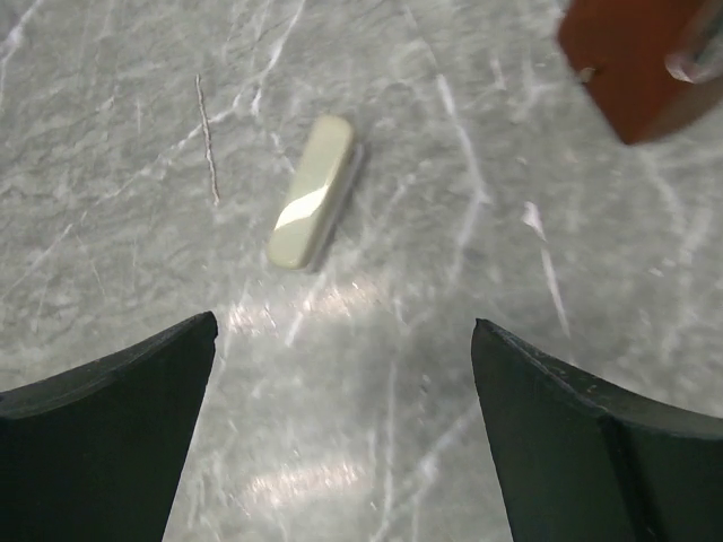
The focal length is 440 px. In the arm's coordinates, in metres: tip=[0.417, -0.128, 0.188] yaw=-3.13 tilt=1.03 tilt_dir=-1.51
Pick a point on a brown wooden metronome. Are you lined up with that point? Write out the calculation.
Brown wooden metronome: at (646, 57)
Spot straight below the gripper: (371, 332)
Gap right in the picture ≈ 0.163 m
Gap up in the picture ≈ 0.158 m
Picture right, in the arm's axes = (cos(yaw), sin(yaw)) = (cos(-3.13), sin(-3.13)) = (-1.000, -0.012)
Picture up, in the arm's axes = (-sin(yaw), cos(yaw)) = (0.012, -1.000)
Move = gap right × picture right + gap up × picture up = 0.163 × (-1.000, -0.012) + 0.158 × (0.012, -1.000) = (-0.161, -0.160) m
Goal = tip + move = (0.417, -0.128) + (-0.161, -0.160) = (0.256, -0.288) m
Length of the move = √((-0.161)² + (-0.160)²) = 0.227 m
Lined up (within 0.02 m)? 0.227 ≥ 0.02, so no
